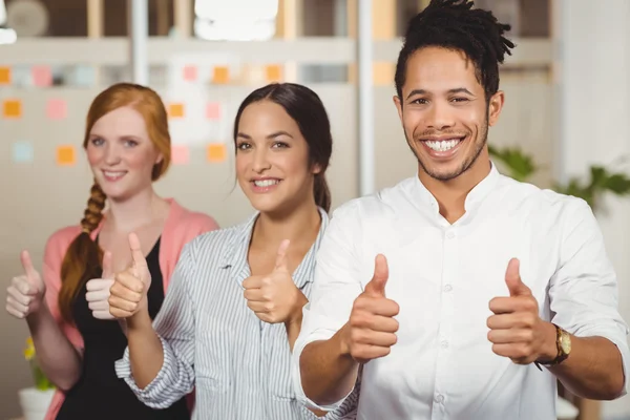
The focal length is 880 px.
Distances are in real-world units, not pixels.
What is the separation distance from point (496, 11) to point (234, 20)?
1522 millimetres

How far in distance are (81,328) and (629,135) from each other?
366 cm

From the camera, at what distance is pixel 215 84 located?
15.1 ft

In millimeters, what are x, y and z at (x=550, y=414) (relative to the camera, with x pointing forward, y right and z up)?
(1831, 489, -424)

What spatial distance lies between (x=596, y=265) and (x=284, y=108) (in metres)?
0.90

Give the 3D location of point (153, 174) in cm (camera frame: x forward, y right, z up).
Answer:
(278, -51, 11)

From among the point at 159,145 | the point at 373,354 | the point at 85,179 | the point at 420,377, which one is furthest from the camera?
the point at 85,179

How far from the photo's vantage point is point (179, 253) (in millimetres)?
2570

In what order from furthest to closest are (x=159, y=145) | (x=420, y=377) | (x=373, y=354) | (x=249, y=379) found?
(x=159, y=145)
(x=249, y=379)
(x=420, y=377)
(x=373, y=354)

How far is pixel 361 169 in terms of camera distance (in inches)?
189

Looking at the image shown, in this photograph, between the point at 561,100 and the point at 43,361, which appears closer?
the point at 43,361

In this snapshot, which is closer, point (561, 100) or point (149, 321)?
point (149, 321)

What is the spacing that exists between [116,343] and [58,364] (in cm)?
17

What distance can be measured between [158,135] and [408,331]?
4.05 feet

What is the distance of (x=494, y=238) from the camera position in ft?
6.12

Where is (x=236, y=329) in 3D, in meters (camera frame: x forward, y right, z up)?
(2.18, -0.19, -0.29)

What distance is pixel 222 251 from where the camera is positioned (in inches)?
90.9

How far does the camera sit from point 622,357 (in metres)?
1.65

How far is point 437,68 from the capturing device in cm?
184

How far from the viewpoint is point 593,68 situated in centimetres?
507

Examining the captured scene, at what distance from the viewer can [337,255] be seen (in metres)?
1.87

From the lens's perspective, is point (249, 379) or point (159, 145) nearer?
point (249, 379)

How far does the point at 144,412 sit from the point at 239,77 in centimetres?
251
